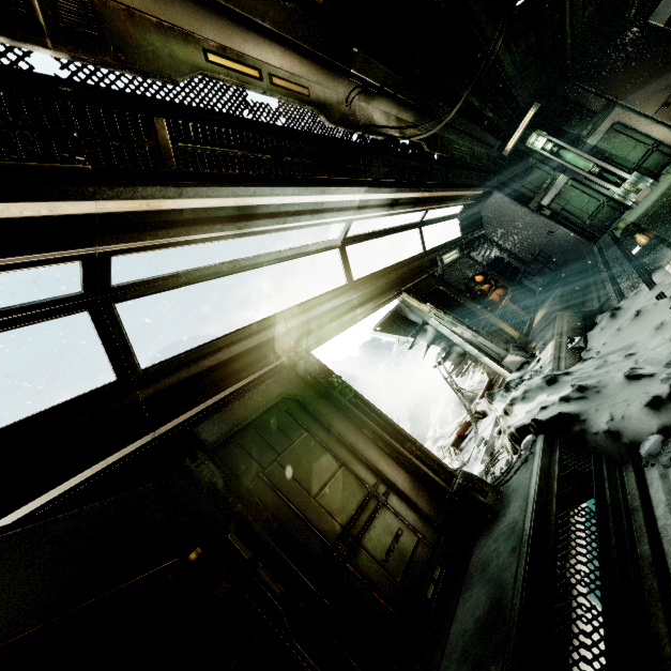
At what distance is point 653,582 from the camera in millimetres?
2067

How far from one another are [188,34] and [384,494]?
14.1 ft

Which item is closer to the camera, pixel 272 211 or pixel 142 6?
pixel 142 6

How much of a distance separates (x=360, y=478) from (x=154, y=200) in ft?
10.1

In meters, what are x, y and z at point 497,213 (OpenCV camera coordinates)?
(6.35, -4.79, 13.50)

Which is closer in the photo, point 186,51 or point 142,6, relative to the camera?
point 142,6

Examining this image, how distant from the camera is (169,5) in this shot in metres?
2.40

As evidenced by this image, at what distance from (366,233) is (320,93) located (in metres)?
2.44

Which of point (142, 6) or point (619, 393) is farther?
point (619, 393)

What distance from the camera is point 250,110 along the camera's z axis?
3.21 metres

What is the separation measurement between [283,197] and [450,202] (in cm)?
697

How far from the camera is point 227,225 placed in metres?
3.26

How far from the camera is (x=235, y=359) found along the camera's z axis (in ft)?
12.0

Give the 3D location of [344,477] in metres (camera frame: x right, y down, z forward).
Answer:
(0.08, 1.43, 3.43)

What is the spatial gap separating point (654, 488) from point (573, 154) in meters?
12.6

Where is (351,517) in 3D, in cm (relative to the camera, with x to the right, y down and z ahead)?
(15, 168, 315)

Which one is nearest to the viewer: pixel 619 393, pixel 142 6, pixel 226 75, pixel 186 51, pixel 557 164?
pixel 142 6

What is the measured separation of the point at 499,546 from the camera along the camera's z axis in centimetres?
286

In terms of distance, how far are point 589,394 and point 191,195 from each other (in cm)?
433

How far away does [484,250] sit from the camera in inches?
502

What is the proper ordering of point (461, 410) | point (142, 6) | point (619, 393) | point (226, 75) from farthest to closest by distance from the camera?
point (461, 410) → point (619, 393) → point (226, 75) → point (142, 6)

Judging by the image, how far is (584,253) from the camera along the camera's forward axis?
12425 mm

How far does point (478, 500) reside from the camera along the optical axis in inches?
132
